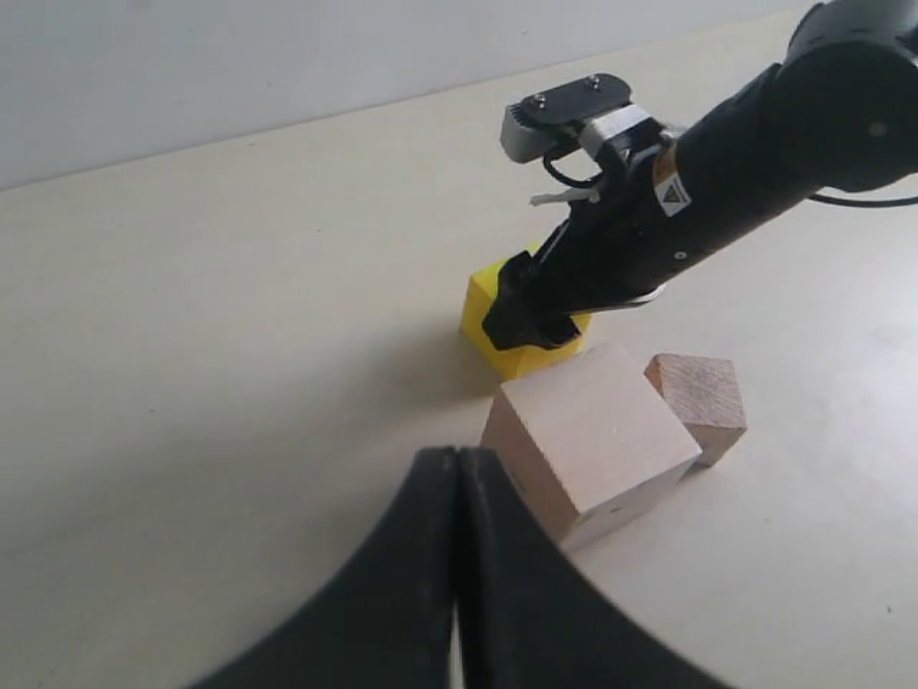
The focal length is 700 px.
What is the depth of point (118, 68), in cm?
50.6
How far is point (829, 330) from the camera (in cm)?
53.8
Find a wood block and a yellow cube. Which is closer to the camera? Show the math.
Wood block: at (591, 445), depth ≈ 36.5 cm
Yellow cube: at (514, 365), depth ≈ 45.9 cm
Comparison: 36.5 < 45.9
Closer: wood block
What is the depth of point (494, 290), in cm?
44.5
